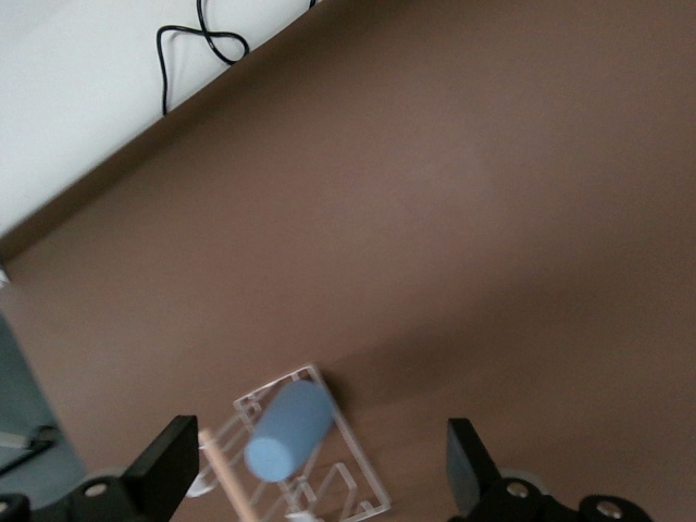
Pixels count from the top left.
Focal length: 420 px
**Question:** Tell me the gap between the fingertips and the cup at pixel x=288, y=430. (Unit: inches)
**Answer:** Distance is 12.8 in.

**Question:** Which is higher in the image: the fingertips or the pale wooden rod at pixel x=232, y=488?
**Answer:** In the image, the fingertips appear higher than the pale wooden rod at pixel x=232, y=488.

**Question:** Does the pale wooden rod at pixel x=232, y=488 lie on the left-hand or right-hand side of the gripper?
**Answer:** Left, no doubt.

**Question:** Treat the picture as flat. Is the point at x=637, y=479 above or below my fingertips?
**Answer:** In the picture, the point at x=637, y=479 is below the fingertips.

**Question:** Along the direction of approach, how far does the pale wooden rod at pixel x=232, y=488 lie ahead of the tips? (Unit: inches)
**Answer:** Still 10.0 in.

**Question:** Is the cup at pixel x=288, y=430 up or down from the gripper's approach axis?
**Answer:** It's down in the gripper's frame.

